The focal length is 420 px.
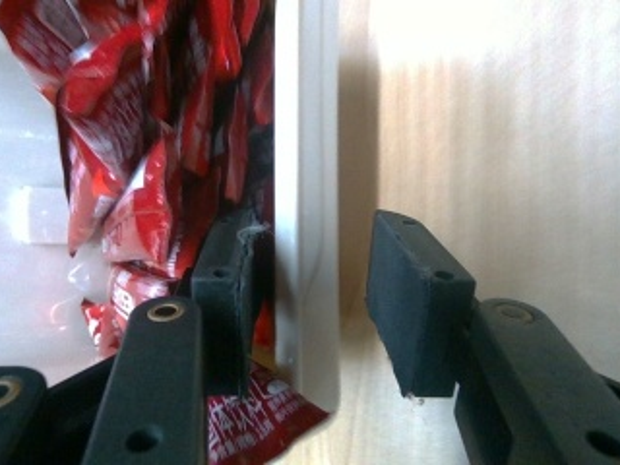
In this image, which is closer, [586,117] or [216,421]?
[216,421]

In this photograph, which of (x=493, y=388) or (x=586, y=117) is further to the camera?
(x=586, y=117)

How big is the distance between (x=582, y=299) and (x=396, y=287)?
2.21 inches

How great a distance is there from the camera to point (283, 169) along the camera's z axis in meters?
0.098

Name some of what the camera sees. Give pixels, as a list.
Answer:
- red packets (146, 216)

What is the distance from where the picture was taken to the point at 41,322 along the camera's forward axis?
185mm

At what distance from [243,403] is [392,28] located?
0.131 m

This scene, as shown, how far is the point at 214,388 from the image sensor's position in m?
0.076

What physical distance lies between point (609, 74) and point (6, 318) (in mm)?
231

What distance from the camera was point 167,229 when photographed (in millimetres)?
91

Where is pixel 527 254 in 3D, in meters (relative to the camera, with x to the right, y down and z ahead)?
(0.059, 0.006, 0.120)

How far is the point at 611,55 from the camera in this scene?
4.21 inches

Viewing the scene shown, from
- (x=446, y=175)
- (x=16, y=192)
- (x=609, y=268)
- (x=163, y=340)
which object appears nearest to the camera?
(x=163, y=340)

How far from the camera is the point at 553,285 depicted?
0.116 metres

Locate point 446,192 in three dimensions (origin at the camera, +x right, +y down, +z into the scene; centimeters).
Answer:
(4.2, -1.2, 13.5)

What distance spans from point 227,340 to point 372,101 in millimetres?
109

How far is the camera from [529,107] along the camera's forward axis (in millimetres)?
119

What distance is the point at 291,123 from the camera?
9.7 centimetres
